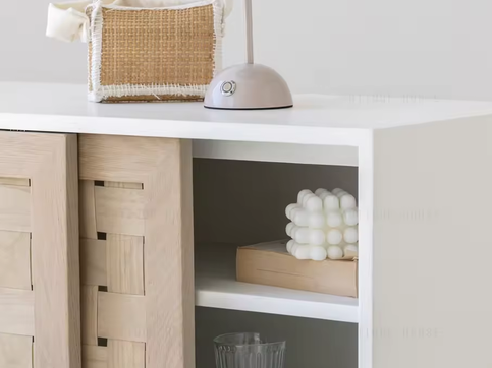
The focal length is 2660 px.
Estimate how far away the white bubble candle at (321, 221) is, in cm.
265.4
